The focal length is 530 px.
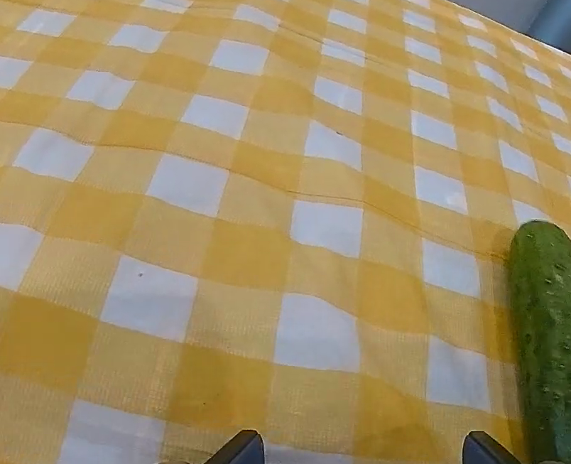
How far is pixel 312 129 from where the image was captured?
276 mm

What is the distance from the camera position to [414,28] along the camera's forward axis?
411mm

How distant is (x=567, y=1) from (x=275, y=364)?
157.2 centimetres

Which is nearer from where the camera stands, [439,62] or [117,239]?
[117,239]

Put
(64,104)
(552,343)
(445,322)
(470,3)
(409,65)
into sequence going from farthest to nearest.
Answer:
1. (470,3)
2. (409,65)
3. (64,104)
4. (445,322)
5. (552,343)

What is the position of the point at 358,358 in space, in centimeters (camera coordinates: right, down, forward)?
(2.7, 4.7, 19.3)

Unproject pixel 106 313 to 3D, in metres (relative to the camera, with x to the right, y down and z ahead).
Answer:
(-0.063, 0.027, 0.179)

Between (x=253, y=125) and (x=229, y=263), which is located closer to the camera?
(x=229, y=263)

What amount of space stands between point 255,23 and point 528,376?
0.27 m

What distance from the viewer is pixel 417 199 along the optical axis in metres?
0.26

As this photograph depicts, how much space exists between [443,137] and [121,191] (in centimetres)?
19.3

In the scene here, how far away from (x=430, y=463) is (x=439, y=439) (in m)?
0.01

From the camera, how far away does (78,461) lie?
143 millimetres

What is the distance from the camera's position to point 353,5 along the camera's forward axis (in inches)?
15.91

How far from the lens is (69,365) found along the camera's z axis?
162mm

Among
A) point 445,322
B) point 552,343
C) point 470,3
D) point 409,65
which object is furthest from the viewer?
point 470,3

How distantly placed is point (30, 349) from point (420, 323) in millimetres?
151

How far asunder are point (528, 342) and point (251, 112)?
174mm

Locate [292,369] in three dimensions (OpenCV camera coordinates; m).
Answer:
(0.002, 0.048, 0.183)

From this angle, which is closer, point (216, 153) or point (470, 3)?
point (216, 153)

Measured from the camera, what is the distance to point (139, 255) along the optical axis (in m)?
0.20

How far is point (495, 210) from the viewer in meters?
0.28

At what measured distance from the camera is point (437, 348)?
0.677ft
